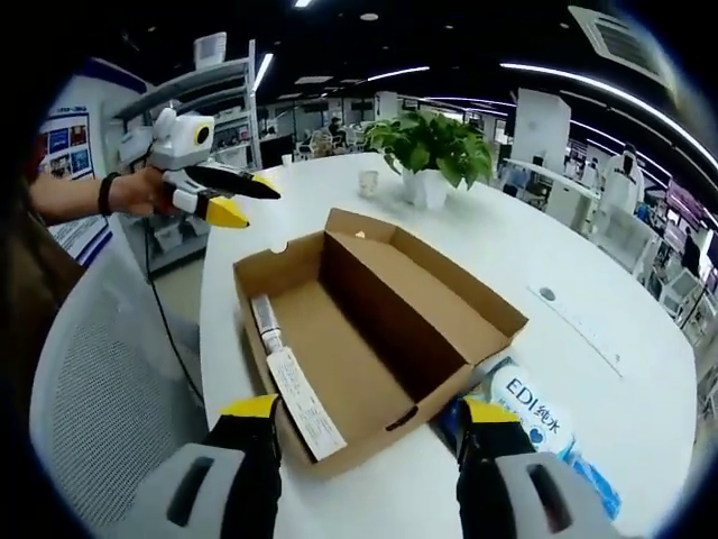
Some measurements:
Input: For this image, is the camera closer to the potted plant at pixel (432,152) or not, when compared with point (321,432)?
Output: Nope
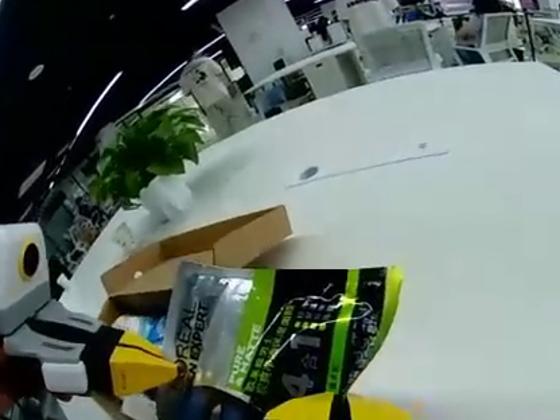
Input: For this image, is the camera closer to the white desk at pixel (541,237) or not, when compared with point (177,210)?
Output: Yep
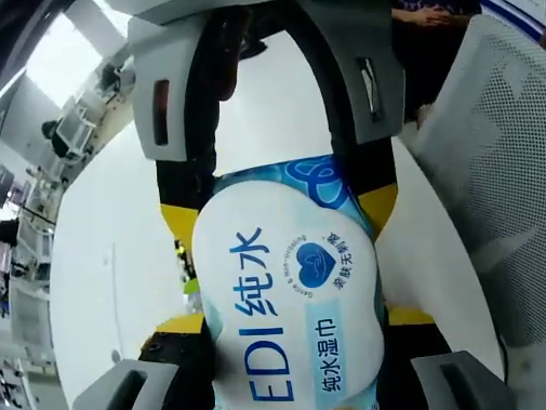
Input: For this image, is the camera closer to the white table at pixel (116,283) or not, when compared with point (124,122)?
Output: Yep
